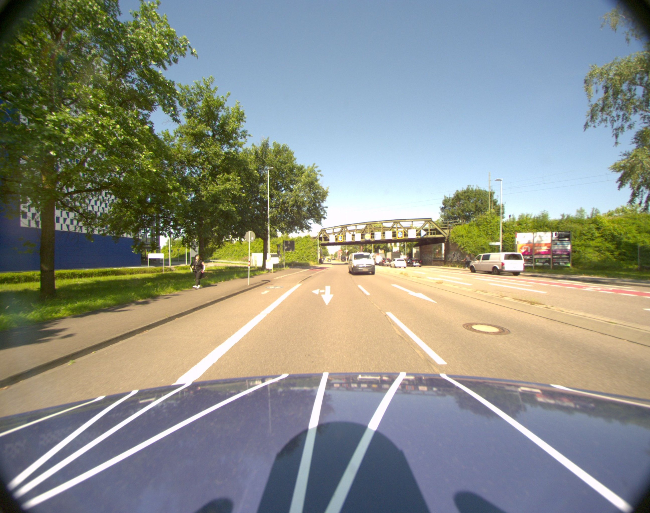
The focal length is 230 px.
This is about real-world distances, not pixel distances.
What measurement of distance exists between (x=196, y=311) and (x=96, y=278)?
16.2 metres

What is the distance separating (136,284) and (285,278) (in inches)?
368

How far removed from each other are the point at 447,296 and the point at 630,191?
13235 mm

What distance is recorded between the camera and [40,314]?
634 centimetres

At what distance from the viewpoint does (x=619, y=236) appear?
2415 centimetres

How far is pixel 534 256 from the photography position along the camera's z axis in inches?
916

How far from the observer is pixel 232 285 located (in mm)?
13015

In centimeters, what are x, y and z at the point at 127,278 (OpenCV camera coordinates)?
(-1521, 148, 1748)

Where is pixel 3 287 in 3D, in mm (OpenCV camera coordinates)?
(-16476, 1458, 11651)

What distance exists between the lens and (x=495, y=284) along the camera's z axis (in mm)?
13086

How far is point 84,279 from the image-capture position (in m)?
16.1

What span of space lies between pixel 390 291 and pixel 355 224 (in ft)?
128

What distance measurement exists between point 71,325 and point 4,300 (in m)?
7.94

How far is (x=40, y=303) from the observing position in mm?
8254

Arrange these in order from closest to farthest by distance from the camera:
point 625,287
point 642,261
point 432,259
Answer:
point 625,287
point 642,261
point 432,259

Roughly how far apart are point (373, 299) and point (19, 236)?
36.2 m

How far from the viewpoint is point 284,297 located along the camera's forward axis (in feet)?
31.8

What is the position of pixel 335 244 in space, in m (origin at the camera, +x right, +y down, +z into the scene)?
(2.58, -3.90, 62.58)

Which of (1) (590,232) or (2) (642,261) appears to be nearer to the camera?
(2) (642,261)

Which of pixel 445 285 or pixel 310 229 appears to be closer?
pixel 445 285

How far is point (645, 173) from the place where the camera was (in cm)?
1213

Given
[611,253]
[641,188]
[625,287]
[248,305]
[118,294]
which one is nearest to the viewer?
[248,305]
